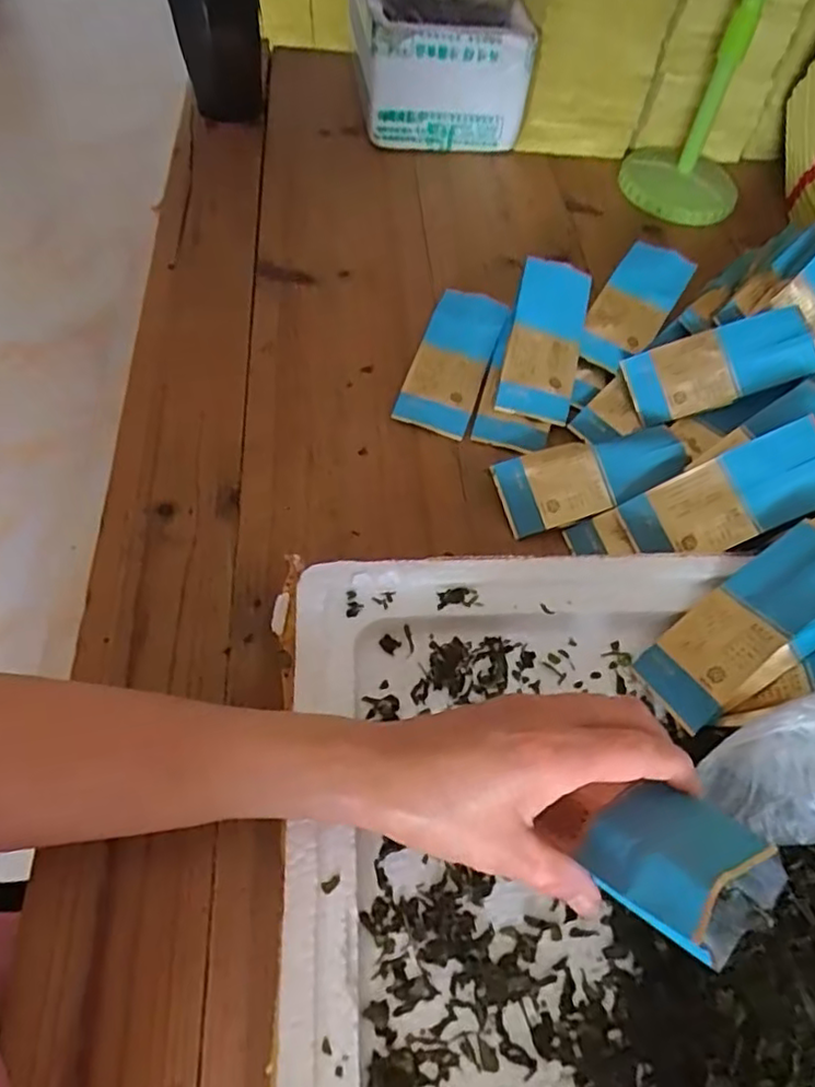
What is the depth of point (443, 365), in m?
0.510
